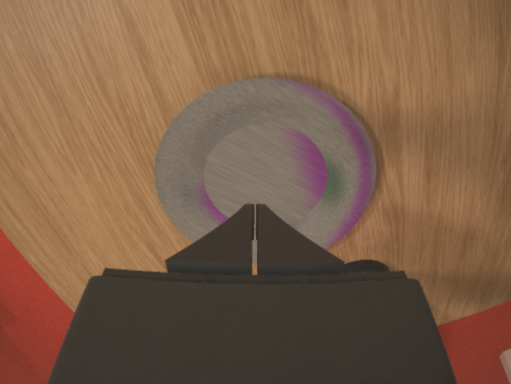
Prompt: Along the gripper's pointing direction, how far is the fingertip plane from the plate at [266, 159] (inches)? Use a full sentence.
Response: Counting only the direction the gripper points, the plate is ahead of the jaw tips by 4.6 inches.

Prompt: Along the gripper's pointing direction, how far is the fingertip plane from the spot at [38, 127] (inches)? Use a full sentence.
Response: Counting only the direction the gripper points, the spot at [38, 127] is ahead of the jaw tips by 4.8 inches.

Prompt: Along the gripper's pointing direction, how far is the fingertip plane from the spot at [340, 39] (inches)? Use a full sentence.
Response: Counting only the direction the gripper points, the spot at [340, 39] is ahead of the jaw tips by 4.7 inches.

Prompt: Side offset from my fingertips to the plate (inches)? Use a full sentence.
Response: Laterally, the plate lies away from the gripper tips by 0.4 inches to the right.

